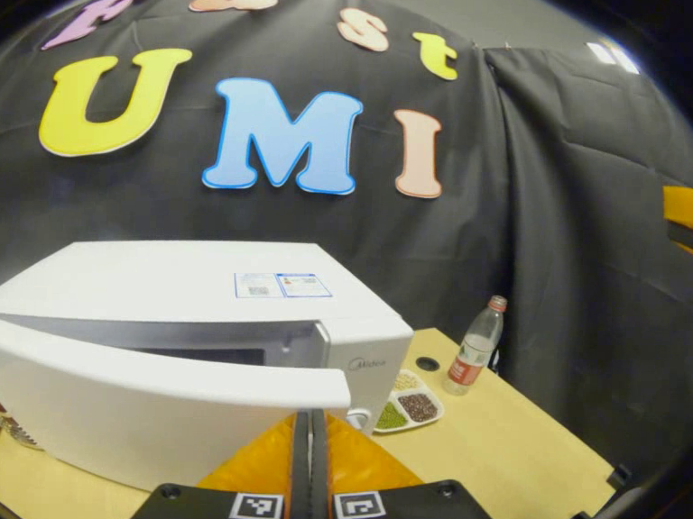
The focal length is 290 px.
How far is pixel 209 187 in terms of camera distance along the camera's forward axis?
0.553m

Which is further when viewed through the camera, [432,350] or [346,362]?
[432,350]

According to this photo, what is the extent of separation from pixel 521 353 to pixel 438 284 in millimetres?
400

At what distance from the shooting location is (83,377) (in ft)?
0.319

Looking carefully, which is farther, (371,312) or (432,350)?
(432,350)

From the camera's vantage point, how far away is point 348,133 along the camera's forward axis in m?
0.664

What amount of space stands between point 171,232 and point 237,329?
457 millimetres

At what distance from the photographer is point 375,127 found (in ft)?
2.268

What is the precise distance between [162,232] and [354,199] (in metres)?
0.458

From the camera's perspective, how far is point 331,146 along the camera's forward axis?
2.149 feet

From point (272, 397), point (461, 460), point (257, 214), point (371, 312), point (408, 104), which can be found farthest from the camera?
point (408, 104)

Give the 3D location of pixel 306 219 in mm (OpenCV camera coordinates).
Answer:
(-93, -109, 673)

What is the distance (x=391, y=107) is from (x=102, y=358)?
846 millimetres

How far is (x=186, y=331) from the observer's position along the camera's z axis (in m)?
0.180

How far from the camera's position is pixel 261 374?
139mm

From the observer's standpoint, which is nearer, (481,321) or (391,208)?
(481,321)

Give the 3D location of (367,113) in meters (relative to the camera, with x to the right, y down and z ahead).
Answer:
(0.067, -0.437, 0.673)

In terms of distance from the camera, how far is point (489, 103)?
31.61 inches

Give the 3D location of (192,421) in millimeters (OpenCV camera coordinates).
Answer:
(-83, 100, 118)

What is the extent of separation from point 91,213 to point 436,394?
2.743ft

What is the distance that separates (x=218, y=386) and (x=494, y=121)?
1127 millimetres

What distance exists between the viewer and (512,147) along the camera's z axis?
0.799 metres

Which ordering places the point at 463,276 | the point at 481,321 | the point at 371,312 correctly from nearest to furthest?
1. the point at 371,312
2. the point at 481,321
3. the point at 463,276
